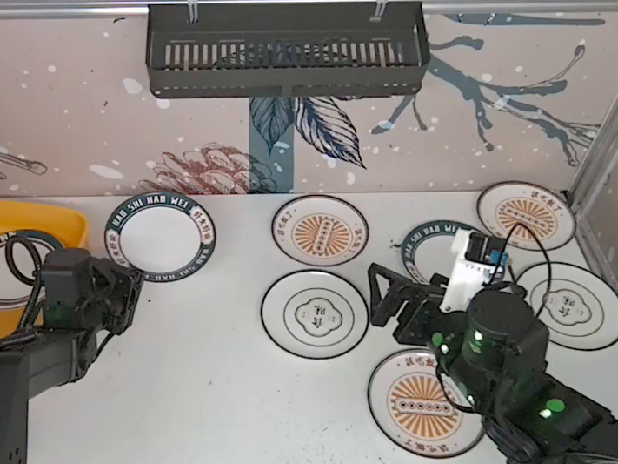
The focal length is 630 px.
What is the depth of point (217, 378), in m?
0.98
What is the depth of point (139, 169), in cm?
121.6
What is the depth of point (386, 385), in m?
0.97
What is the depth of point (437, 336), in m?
0.67
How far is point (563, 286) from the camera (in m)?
1.09
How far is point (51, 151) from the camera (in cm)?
118.9
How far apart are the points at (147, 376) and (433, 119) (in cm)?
67.7
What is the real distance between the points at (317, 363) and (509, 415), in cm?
42.3
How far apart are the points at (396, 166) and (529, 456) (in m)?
0.75
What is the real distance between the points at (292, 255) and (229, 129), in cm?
25.5
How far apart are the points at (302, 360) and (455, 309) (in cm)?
34.6
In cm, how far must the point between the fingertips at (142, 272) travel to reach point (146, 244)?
5.9
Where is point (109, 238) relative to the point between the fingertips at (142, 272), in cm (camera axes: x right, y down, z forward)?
-5.5, -5.5, 2.2
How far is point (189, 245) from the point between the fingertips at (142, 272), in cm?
9.0
